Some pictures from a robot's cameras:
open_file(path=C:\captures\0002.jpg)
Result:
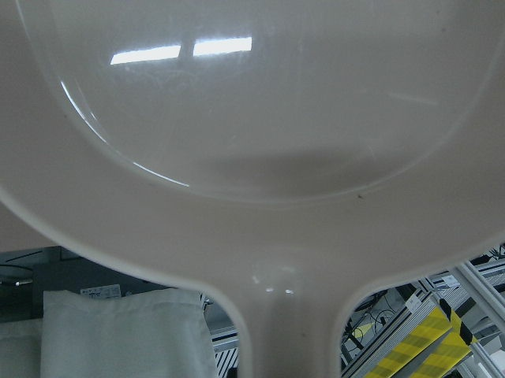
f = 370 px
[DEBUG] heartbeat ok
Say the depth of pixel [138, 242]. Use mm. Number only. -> 132
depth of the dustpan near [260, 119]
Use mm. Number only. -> 170
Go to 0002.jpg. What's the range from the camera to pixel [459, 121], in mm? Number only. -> 178
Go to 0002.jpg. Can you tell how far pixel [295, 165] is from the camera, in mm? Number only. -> 176
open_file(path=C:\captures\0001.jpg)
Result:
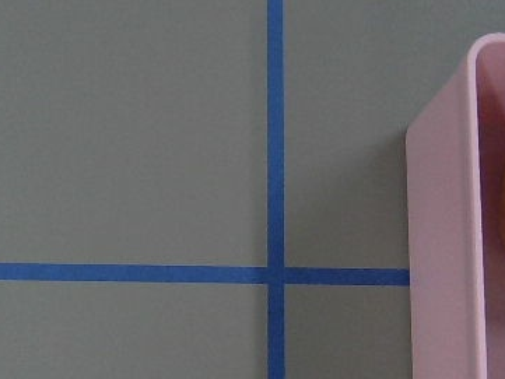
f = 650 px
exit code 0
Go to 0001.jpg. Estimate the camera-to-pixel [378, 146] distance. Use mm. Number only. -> 416
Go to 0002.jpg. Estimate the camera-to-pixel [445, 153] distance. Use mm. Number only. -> 174
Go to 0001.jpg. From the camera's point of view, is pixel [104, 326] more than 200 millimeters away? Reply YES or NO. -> YES
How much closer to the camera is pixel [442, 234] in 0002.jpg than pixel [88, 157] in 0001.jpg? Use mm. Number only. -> 249
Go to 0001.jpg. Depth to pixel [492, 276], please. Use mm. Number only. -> 406
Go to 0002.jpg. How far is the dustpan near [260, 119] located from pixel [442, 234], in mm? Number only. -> 90
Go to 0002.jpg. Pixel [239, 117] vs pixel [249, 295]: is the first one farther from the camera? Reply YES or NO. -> YES
